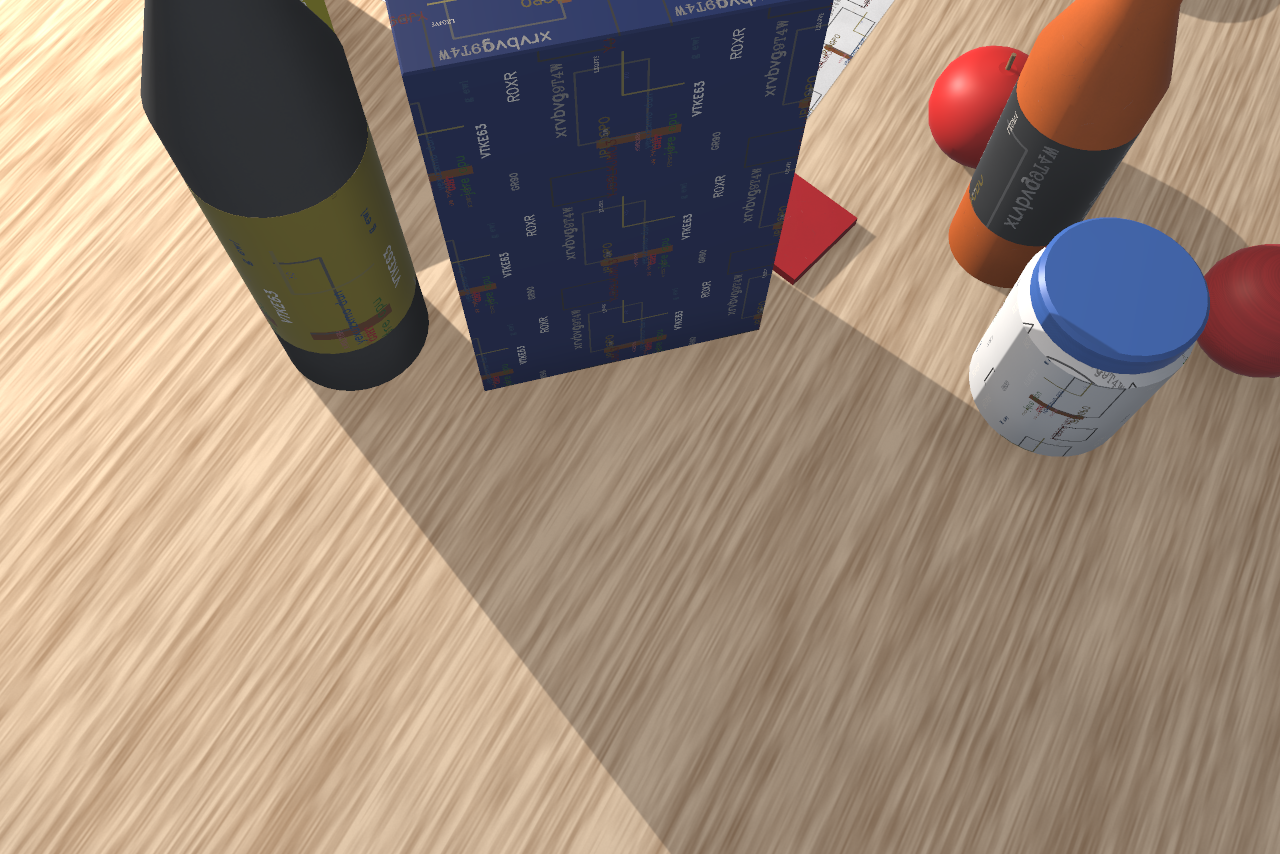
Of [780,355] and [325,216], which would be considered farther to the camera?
[780,355]

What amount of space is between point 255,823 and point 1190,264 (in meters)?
0.47

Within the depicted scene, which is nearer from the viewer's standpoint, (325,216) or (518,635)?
(325,216)

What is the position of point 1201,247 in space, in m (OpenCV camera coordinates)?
(0.312, -0.100, 0.600)

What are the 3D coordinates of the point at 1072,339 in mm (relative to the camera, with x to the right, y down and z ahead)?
(184, -37, 460)

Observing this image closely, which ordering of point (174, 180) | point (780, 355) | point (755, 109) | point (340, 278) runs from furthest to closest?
1. point (174, 180)
2. point (780, 355)
3. point (340, 278)
4. point (755, 109)

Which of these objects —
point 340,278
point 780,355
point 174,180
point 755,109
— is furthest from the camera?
point 174,180

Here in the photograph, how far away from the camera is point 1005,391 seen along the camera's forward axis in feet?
1.70

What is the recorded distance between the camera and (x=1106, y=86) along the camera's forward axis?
453 millimetres

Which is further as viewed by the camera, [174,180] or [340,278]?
[174,180]

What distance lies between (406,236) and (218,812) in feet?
1.00

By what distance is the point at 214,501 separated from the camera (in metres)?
0.53

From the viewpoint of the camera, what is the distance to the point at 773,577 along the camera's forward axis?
517 millimetres

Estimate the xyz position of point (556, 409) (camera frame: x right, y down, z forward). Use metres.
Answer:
(-0.043, -0.009, 0.553)

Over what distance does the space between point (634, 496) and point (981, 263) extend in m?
0.23

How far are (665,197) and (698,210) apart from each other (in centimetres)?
2.1

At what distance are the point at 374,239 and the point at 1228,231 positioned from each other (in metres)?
0.47

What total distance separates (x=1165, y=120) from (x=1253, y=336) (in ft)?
0.59

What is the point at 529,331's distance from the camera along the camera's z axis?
1.685 ft

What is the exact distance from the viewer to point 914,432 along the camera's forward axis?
1.805 feet

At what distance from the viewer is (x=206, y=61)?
0.36m

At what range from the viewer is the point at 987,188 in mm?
540

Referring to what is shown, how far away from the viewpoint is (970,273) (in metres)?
0.59
